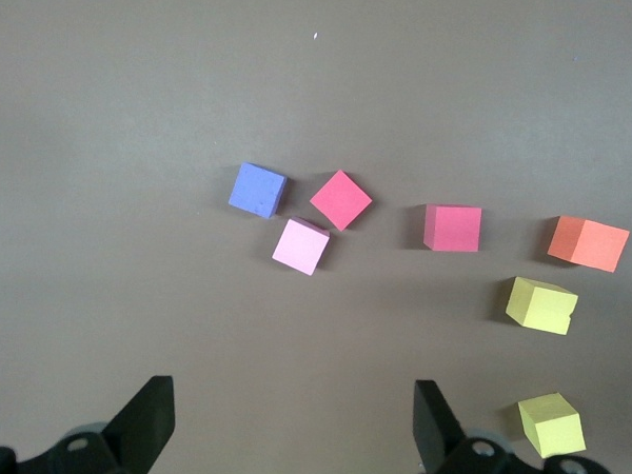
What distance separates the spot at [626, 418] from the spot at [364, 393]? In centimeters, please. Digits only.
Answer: 41.5
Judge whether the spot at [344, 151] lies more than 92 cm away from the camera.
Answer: No
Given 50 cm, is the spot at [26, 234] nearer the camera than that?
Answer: No
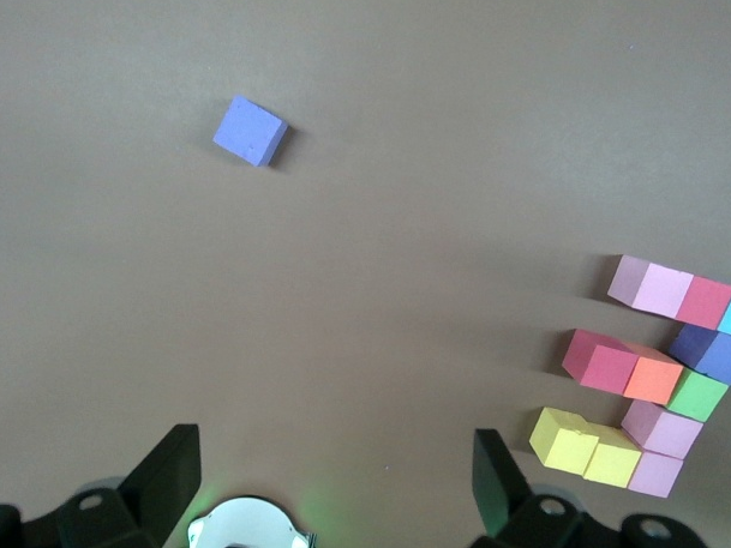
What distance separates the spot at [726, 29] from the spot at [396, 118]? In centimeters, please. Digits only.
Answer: 41.4
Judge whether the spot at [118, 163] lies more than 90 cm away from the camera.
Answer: No
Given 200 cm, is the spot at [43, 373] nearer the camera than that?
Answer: Yes
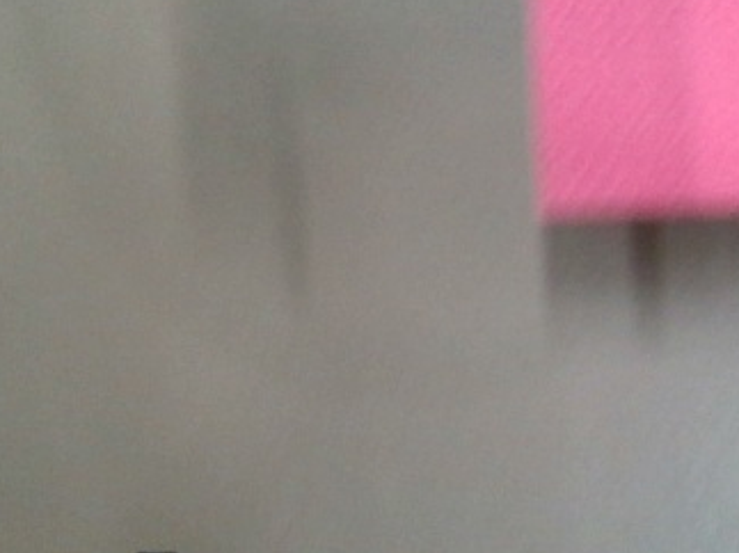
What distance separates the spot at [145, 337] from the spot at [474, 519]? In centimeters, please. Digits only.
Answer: 11.2
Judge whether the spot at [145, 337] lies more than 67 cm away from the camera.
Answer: No
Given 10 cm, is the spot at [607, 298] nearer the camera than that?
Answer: No
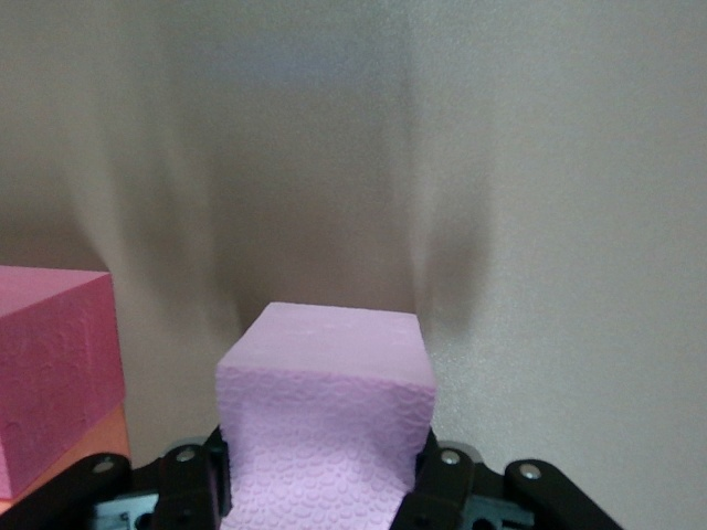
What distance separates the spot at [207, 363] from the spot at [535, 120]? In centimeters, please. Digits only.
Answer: 16.2
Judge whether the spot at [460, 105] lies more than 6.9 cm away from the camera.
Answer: Yes
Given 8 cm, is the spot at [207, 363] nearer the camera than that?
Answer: No
